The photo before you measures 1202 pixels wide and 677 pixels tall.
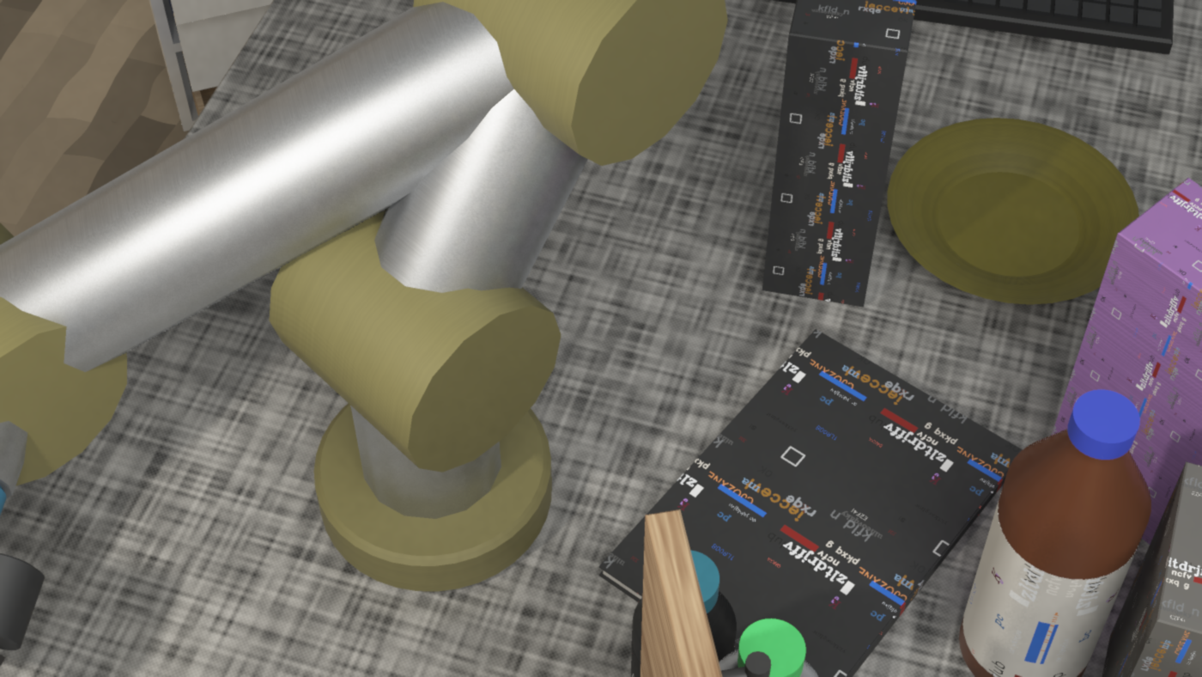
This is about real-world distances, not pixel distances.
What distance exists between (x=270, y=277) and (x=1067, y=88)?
0.554 metres

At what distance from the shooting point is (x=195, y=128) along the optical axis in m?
1.251

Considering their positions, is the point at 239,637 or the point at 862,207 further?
the point at 862,207

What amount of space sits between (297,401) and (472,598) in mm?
174

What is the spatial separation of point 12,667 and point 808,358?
0.486m

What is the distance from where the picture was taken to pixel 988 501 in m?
1.062

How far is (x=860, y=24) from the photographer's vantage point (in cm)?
99.6

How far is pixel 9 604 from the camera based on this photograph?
0.871 m

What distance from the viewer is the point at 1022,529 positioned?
0.882 meters

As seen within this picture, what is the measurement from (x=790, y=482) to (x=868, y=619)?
3.78 inches

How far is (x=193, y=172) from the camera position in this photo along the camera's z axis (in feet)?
2.909

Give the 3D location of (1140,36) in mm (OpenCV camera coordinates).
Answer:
(374, -209, 1284)

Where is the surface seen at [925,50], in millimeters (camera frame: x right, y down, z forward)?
(226, -201, 1296)

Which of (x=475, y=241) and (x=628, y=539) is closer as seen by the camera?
(x=475, y=241)

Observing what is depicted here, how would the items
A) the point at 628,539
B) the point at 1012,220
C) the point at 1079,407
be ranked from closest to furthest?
1. the point at 1079,407
2. the point at 628,539
3. the point at 1012,220

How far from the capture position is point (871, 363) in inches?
43.88

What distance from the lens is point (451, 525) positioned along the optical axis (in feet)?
3.331
